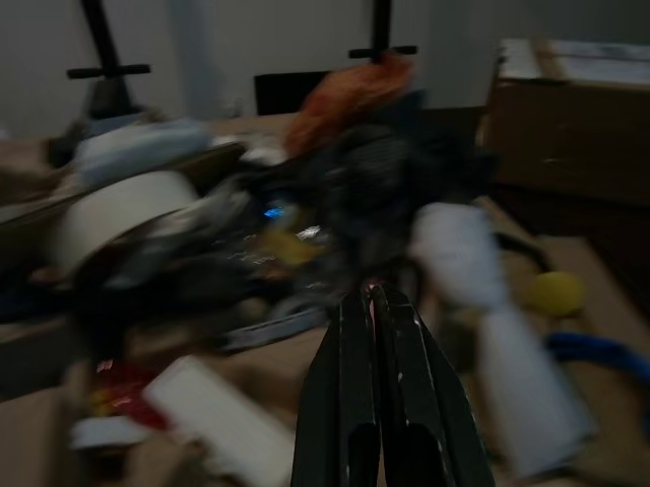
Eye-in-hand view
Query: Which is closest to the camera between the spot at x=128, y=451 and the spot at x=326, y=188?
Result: the spot at x=128, y=451
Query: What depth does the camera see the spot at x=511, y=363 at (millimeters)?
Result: 218mm
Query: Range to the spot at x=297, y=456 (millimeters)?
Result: 63mm
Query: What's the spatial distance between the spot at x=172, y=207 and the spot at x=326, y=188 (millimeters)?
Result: 116mm
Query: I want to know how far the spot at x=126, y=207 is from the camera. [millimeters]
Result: 199mm
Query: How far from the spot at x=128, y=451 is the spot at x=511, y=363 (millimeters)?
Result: 187mm
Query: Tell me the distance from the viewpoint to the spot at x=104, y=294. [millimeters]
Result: 219mm
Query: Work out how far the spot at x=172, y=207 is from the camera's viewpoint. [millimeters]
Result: 202mm
